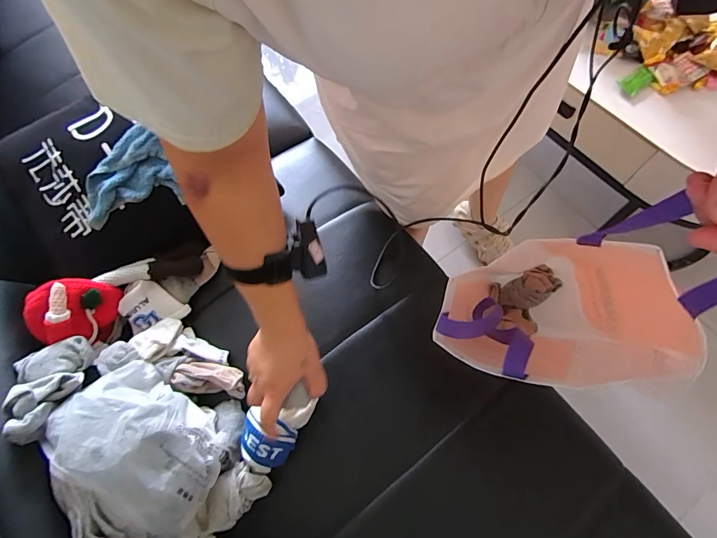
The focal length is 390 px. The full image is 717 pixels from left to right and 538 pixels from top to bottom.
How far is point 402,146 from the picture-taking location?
0.526 meters

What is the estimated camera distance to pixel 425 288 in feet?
2.284

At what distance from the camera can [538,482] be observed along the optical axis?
575 millimetres

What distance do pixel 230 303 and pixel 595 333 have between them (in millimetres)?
563

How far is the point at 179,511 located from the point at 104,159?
533 millimetres

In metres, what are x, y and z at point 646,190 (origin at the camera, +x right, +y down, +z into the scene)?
(0.621, -0.170, 0.847)

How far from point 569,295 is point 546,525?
0.330 meters

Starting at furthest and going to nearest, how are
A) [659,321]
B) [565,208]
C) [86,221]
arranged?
[565,208] → [86,221] → [659,321]

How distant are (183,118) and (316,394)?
345 mm

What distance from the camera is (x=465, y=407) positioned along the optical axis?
0.614 metres

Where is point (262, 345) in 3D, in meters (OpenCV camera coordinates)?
(-0.112, 0.089, 0.459)

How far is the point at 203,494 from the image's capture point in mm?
497

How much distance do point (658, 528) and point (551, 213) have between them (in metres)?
0.794

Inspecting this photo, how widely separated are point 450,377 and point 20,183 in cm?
85.1

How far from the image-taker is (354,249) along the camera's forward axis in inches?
27.53

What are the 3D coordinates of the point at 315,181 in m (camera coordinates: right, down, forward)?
(-0.086, -0.178, 0.793)

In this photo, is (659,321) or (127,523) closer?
(127,523)

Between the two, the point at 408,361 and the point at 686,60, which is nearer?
the point at 408,361

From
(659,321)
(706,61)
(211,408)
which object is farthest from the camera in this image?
(706,61)

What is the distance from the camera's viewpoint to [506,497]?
0.561 metres

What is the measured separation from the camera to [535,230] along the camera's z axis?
3.773 feet

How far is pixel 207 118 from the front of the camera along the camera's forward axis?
27.6 cm

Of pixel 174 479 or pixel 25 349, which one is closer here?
pixel 174 479
